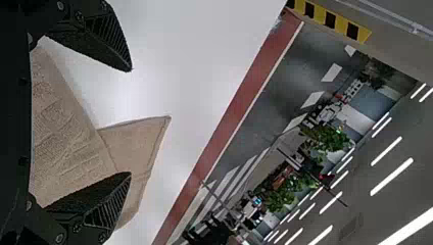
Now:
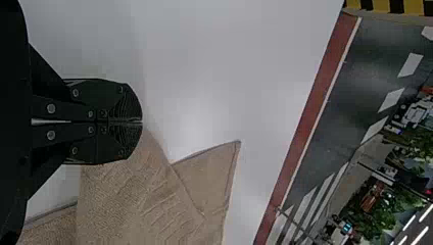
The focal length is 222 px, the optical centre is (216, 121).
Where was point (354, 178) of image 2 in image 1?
[272, 161]
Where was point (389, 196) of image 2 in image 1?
[294, 178]
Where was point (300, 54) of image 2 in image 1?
[237, 48]
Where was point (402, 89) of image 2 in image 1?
[322, 92]
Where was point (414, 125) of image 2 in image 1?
[324, 123]
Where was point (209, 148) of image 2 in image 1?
[140, 119]
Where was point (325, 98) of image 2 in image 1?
[260, 88]
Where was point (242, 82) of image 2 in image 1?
[180, 63]
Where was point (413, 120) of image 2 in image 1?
[323, 119]
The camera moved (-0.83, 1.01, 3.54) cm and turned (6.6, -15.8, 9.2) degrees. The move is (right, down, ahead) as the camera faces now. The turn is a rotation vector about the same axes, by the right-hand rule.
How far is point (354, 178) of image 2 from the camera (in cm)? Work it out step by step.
Same point in image 1: (272, 161)
Lens distortion: small
With the camera's turn undone = (272, 161) rotated by (-6.6, 15.8, -9.2) degrees = (356, 178)
Disparity in x = 356 − 354 = 2 px, too small to triangulate
Estimated depth ≈ 788.7 cm
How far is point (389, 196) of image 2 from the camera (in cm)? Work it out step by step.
Same point in image 1: (294, 178)
Lens distortion: small
With the camera's turn undone = (294, 178) rotated by (-6.6, 15.8, -9.2) degrees = (390, 196)
Disparity in x = 390 − 389 = 1 px, too small to triangulate
Estimated depth ≈ 1094.7 cm
